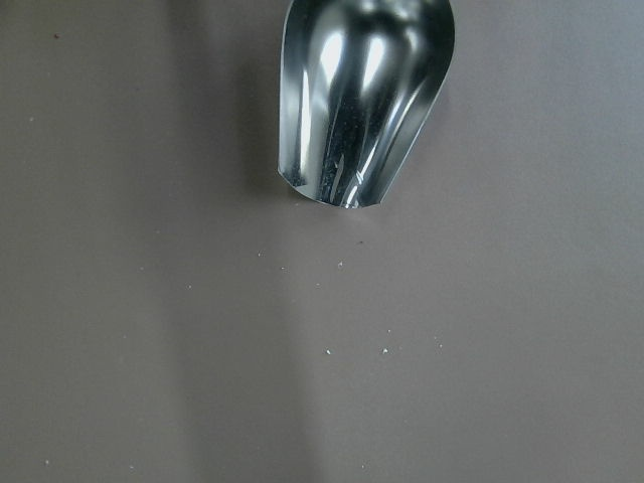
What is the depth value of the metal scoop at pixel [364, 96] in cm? approx. 28.1 centimeters
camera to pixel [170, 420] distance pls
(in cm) approx. 33.7 centimeters
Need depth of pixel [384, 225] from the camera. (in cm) approx. 31.1 centimeters
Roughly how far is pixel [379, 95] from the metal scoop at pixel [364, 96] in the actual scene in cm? approx. 0.9 centimeters
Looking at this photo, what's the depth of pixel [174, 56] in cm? approx. 30.8 centimeters
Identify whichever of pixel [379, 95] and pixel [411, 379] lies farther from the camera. pixel [411, 379]
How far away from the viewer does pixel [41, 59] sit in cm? approx. 31.4 centimeters
